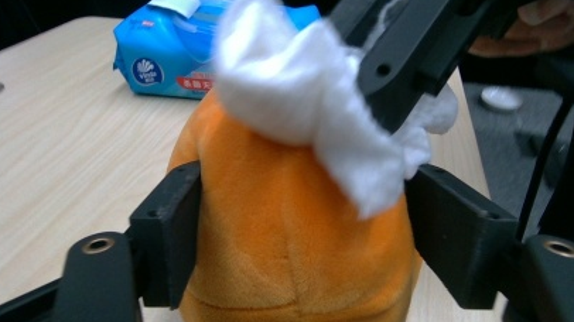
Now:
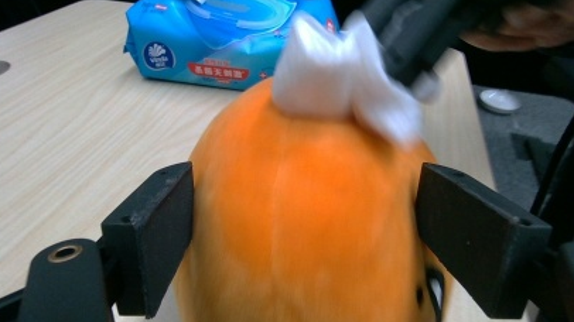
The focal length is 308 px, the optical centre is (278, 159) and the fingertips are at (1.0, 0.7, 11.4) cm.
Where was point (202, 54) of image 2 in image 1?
[190, 68]
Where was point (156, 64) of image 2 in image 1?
[145, 79]
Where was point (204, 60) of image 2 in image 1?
[192, 73]
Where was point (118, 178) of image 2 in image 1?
[106, 196]
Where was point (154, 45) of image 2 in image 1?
[143, 61]
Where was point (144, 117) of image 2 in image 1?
[134, 133]
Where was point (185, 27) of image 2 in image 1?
[172, 42]
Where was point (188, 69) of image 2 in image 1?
[177, 84]
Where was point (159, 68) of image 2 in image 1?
[148, 83]
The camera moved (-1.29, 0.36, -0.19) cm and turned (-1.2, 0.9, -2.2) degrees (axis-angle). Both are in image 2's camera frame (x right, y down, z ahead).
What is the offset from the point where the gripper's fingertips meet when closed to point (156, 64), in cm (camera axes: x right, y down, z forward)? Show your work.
In image 1: (145, 79)
Lens distortion: small
Without the rotation = (145, 79) rotated by (1.2, -0.9, 2.2) degrees = (142, 66)
Parallax in x = 142 - 156 = -14 px
Pixels from centre = 142 - 278 = -136 px
Depth = (focal length * move right - pixels from centre * move ahead) / parallax = (308 * (-1.29) - (-136) * (-0.19)) / (-14) = (-397.32 - 25.84) / (-14) = -423.16 / (-14) = 30.2 cm
Right of the camera ≈ -12.1 cm
Down from the camera ≈ -9.5 cm
Offset = (right, down, depth) - fingertips = (-12.1, -9.5, 30.2) - (1.0, 0.7, 11.4) = (-13.1, -10.2, 18.8) cm
Between the fingers? no
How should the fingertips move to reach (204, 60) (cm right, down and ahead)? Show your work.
In image 1: (192, 73)
Lens distortion: small
Without the rotation = (192, 73) rotated by (1.2, -0.9, 2.2) degrees = (190, 62)
Parallax in x = 190 - 204 = -14 px
Pixels from centre = 190 - 278 = -88 px
Depth = (focal length * move right - pixels from centre * move ahead) / parallax = (308 * (-1.29) - (-88) * (-0.19)) / (-14) = (-397.32 - 16.72) / (-14) = -414.04 / (-14) = 29.6 cm
Right of the camera ≈ -7.2 cm
Down from the camera ≈ -9.7 cm
Offset = (right, down, depth) - fingertips = (-7.2, -9.7, 29.6) - (1.0, 0.7, 11.4) = (-8.2, -10.4, 18.2) cm
Between the fingers? no
